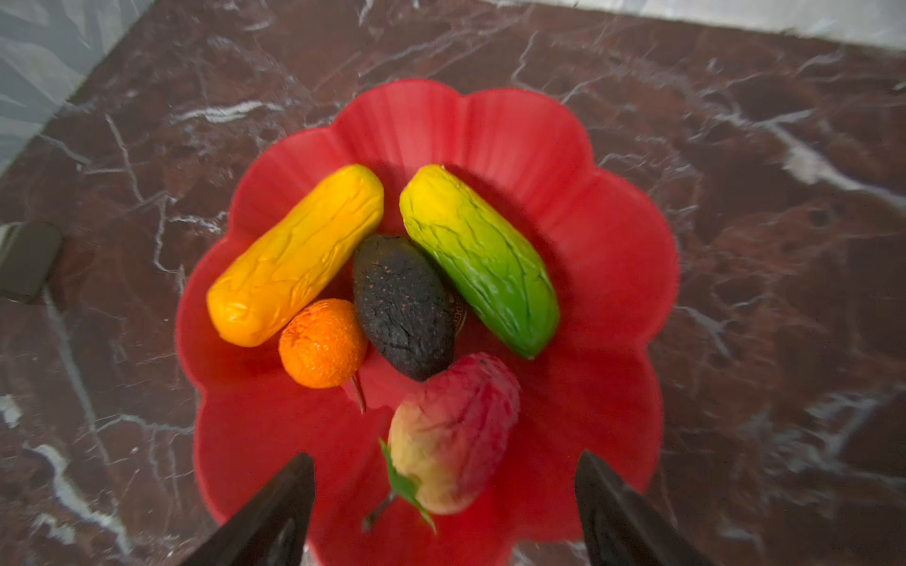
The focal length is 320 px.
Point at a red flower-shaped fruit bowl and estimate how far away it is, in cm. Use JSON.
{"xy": [511, 142], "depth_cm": 19.5}
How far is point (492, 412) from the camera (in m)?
0.141
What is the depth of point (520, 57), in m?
0.264
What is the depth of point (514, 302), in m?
0.162
